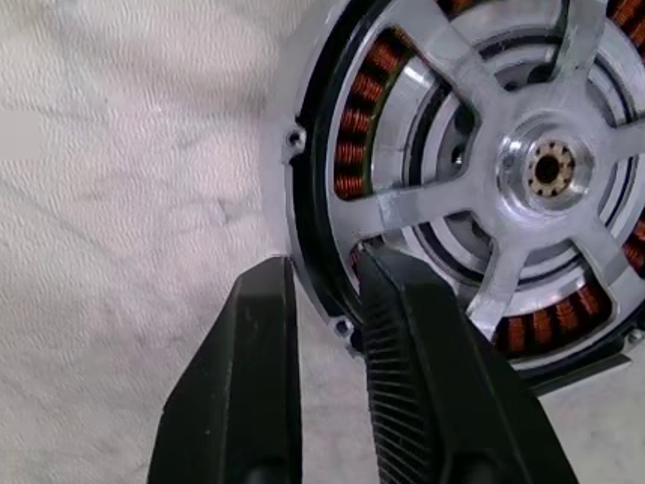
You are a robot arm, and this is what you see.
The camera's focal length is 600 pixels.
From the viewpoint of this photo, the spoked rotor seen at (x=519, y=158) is 114 millimeters away.
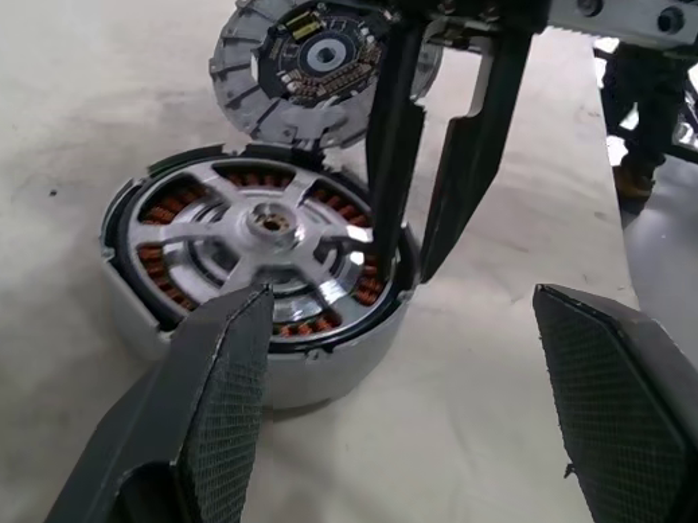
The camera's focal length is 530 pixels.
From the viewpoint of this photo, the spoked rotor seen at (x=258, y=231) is 147 millimeters away.
